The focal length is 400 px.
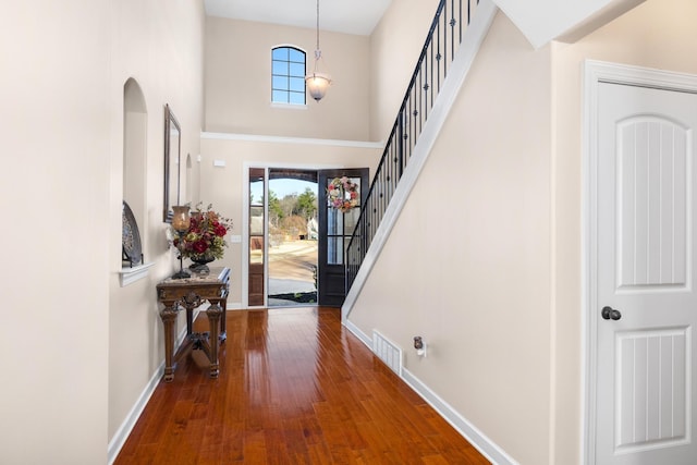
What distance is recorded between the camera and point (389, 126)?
671 centimetres

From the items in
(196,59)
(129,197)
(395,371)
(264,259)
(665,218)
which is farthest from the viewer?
(264,259)

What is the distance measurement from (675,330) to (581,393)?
24.8 inches

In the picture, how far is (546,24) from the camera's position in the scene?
5.86 ft

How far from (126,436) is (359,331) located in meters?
2.81

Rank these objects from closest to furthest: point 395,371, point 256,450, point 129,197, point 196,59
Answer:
point 256,450
point 129,197
point 395,371
point 196,59

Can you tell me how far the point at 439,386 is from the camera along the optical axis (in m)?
2.90

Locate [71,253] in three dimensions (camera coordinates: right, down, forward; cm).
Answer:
(-108, 8, 154)

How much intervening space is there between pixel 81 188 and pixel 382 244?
2930 mm

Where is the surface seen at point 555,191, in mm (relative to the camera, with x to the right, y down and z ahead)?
(966, -193, 1846)

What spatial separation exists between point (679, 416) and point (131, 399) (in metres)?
3.20

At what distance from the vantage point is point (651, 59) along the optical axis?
1976mm

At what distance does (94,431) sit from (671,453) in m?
2.81

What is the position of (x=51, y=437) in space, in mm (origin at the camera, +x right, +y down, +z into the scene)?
(-1049, 724, 1402)

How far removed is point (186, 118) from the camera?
4.80 meters

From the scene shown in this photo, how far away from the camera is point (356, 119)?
7.64 m

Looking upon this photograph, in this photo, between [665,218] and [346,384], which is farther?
[346,384]

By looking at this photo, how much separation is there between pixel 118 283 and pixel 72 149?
109 centimetres

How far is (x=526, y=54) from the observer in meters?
2.01

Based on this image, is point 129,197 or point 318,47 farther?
point 318,47

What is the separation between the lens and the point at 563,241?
1.86m

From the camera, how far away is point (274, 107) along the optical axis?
23.7ft
